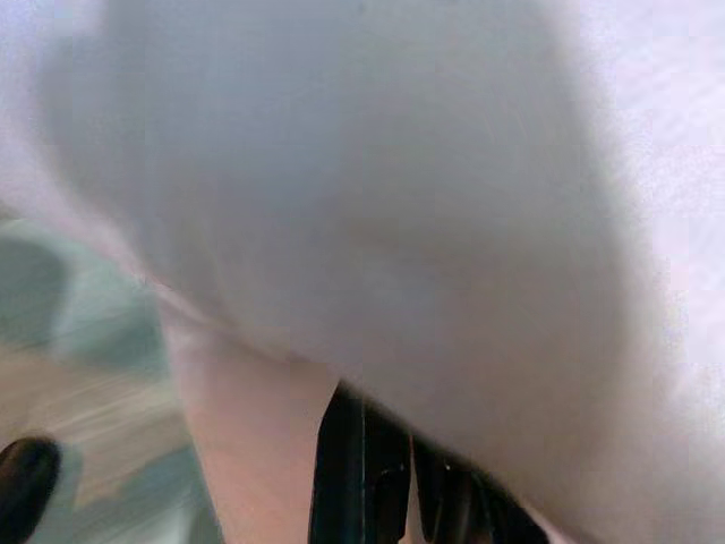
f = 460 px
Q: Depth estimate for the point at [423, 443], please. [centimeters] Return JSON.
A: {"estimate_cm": 7.8}
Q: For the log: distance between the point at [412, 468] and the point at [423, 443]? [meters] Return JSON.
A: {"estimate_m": 0.004}
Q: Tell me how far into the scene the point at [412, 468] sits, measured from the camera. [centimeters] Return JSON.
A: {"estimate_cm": 7.7}
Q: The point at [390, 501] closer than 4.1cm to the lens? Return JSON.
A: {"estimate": false}
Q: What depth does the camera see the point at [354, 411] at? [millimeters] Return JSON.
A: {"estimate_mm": 72}
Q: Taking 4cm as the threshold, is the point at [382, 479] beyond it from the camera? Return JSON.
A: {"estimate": true}
